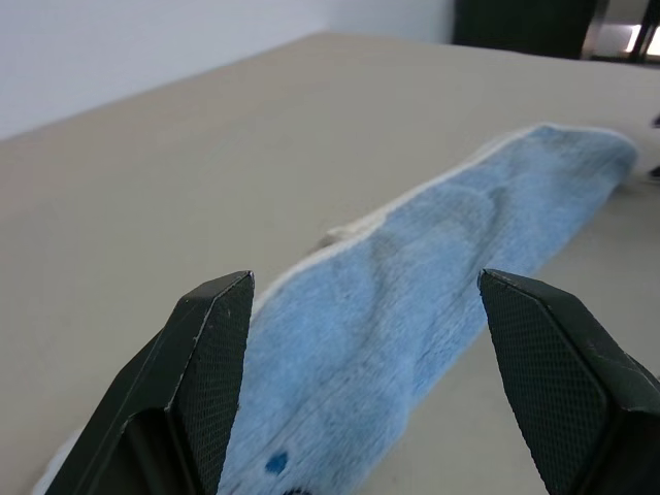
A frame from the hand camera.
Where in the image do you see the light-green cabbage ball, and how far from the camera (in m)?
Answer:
Light-green cabbage ball not found
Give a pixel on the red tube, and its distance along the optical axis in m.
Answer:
Red tube not found
